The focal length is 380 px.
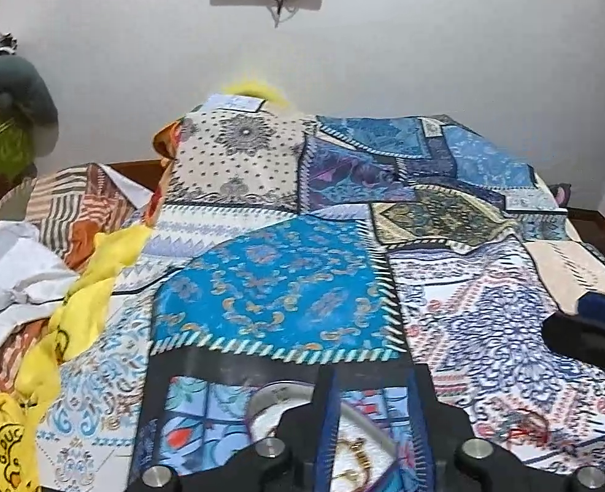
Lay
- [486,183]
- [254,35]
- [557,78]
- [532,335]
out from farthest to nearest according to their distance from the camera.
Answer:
[557,78], [254,35], [486,183], [532,335]

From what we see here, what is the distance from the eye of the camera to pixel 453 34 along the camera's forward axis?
4.238 feet

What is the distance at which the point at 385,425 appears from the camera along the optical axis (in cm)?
24.4

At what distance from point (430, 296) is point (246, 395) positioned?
0.671 ft

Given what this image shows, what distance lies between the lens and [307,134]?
2.362ft

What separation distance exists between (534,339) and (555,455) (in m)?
0.105

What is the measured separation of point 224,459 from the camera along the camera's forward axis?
0.221 metres

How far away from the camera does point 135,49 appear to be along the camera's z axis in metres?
1.243

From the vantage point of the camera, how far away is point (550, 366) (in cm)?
23.2

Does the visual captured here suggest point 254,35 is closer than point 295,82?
Yes

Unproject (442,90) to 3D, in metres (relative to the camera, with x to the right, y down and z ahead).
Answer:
(0.568, -0.681, 1.443)

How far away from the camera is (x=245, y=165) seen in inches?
24.22

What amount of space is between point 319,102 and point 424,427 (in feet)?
4.983

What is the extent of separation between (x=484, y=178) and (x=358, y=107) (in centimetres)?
88.3

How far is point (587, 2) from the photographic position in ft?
3.688

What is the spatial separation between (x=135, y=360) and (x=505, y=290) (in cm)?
33.3

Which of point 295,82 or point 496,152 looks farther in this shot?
point 295,82

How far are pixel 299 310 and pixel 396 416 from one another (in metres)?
0.130

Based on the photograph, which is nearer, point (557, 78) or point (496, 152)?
point (496, 152)

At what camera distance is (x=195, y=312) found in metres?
0.306

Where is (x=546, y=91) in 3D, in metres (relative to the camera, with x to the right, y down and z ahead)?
(1.113, -0.784, 1.421)

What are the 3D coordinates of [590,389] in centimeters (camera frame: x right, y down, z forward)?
(21.7, 10.8, 21.1)

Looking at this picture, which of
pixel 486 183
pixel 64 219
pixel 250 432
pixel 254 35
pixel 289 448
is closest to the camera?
pixel 289 448
